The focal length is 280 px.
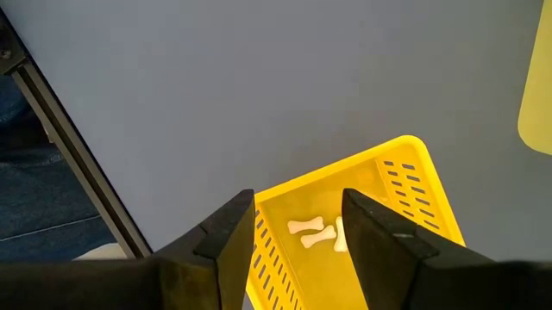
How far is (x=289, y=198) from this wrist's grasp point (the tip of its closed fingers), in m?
0.094

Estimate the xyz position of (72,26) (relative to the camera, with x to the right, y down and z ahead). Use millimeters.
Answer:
(-149, -94, 203)

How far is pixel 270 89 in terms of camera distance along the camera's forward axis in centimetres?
19.5

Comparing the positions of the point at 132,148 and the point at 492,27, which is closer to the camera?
the point at 492,27

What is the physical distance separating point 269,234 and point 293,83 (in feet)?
0.352

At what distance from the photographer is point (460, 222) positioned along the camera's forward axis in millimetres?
194

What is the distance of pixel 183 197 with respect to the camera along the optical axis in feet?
0.700

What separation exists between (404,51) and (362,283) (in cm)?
15.4

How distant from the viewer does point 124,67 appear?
0.203 m

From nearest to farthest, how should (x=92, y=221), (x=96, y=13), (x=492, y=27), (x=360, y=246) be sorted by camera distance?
(x=360, y=246) → (x=492, y=27) → (x=96, y=13) → (x=92, y=221)

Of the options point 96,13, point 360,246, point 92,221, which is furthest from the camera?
point 92,221

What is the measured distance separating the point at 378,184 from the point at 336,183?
0.028 metres

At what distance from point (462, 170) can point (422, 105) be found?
0.172ft

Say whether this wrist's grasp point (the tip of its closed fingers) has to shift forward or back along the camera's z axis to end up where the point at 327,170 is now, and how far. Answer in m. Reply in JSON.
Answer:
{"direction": "forward", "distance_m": 0.031}

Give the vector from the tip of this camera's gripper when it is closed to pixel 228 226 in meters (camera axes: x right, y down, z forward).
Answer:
(-0.023, 0.000, -0.037)

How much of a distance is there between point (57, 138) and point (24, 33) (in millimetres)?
80

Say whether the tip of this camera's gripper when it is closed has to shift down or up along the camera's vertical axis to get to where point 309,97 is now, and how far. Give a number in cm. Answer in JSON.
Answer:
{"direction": "up", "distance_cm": 5.8}

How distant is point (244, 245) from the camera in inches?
3.18

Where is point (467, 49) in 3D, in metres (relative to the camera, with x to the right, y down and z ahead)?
(0.123, -0.068, 0.178)

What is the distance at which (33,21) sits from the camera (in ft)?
0.674

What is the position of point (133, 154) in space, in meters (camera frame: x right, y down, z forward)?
(-0.108, 0.000, 0.213)

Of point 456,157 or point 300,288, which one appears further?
point 300,288

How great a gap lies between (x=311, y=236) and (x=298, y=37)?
13.8 cm

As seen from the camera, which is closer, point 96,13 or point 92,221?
point 96,13

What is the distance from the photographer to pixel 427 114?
0.186m

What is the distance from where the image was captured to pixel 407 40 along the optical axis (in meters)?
0.181

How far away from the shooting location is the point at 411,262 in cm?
6.2
